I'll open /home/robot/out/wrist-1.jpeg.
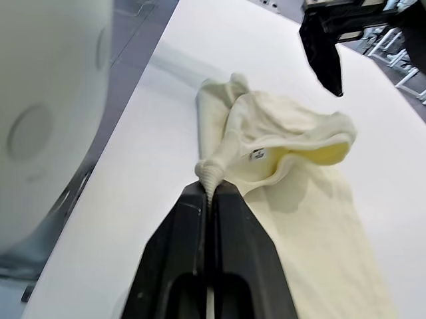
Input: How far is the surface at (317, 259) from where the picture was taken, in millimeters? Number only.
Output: 186
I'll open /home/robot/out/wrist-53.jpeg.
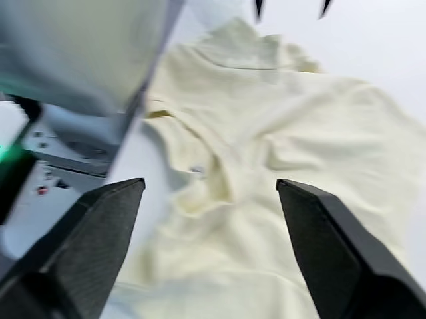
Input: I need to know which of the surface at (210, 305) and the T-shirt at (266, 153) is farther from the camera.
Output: T-shirt at (266, 153)
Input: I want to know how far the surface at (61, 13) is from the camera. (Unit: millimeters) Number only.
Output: 85
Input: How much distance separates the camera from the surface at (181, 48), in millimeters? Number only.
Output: 252
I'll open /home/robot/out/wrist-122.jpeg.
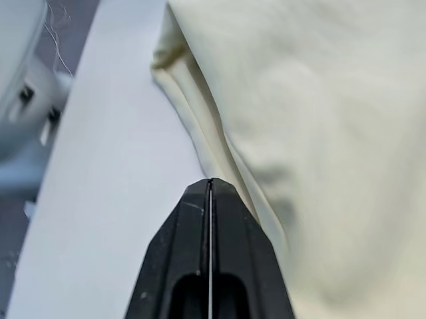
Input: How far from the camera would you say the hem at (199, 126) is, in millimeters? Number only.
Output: 120
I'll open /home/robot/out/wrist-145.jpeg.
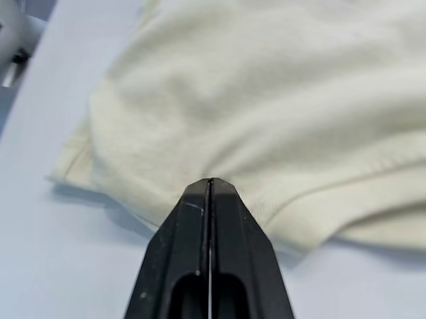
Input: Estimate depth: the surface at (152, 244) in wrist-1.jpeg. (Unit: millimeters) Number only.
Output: 63
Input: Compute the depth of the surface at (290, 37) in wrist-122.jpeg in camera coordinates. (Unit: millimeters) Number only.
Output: 124
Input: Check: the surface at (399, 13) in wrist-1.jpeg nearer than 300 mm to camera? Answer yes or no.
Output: Yes.
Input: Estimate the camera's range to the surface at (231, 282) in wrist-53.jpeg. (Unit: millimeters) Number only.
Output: 172
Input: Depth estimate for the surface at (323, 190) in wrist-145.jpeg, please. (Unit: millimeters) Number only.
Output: 91
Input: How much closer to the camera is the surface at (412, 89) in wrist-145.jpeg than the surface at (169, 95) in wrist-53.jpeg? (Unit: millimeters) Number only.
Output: 124
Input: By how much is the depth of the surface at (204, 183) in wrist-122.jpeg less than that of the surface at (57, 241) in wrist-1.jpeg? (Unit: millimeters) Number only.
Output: 38
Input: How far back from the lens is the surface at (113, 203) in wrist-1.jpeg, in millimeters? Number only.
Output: 155
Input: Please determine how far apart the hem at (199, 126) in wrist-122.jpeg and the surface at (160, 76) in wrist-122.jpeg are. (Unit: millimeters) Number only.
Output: 50
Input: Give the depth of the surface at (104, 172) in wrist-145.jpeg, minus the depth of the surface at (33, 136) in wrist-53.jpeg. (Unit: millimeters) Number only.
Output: -152
